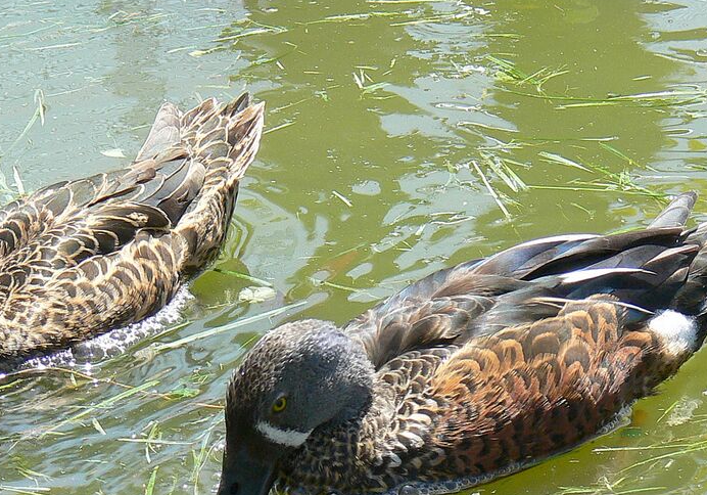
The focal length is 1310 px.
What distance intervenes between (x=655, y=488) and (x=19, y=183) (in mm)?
4347

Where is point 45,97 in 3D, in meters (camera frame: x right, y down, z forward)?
(-2.14, -1.04, 9.03)

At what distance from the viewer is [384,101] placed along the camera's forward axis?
28.9 ft

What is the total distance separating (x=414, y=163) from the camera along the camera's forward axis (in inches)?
317

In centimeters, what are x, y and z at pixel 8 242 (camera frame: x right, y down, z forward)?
(-189, -3, 709)

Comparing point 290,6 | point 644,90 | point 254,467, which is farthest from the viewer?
point 290,6

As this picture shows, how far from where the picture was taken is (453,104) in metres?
8.66

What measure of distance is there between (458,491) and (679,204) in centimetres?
200

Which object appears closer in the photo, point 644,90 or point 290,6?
point 644,90

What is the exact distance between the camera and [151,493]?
17.5 ft

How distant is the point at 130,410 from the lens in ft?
20.0

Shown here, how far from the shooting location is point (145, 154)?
793 cm

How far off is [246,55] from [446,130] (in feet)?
6.48

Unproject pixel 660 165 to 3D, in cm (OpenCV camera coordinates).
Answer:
(180, -48, 781)

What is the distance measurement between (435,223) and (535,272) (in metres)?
1.54

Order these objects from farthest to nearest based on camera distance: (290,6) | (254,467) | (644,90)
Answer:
(290,6), (644,90), (254,467)

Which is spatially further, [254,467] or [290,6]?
[290,6]

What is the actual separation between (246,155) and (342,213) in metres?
0.73

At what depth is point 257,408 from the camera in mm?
5233

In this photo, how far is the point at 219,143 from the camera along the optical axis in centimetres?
792

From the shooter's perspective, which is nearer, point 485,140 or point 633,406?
point 633,406

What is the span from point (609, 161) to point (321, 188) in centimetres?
172

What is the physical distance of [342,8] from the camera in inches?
402
